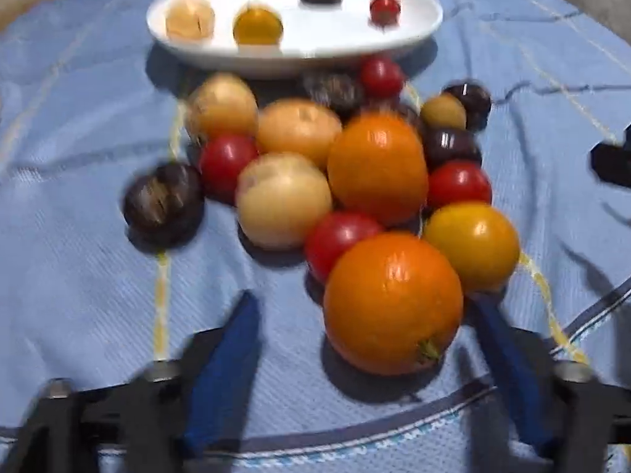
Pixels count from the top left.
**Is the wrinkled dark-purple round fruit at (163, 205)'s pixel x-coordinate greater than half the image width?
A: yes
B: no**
B: no

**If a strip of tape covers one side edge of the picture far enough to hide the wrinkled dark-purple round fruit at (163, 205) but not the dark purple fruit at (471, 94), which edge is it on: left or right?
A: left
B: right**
A: left

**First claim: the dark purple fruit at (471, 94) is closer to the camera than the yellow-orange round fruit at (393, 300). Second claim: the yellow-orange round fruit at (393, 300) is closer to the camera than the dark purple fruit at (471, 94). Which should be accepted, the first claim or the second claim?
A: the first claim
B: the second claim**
B: the second claim

